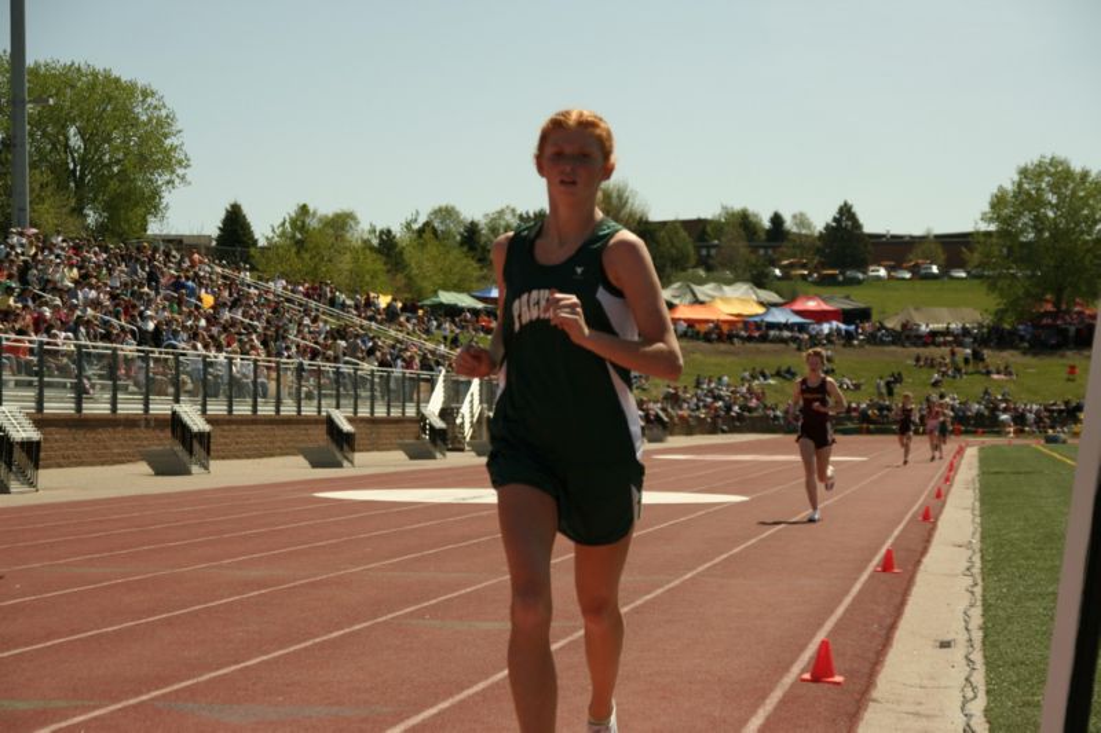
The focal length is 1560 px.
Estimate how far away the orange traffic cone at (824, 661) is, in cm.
750.4
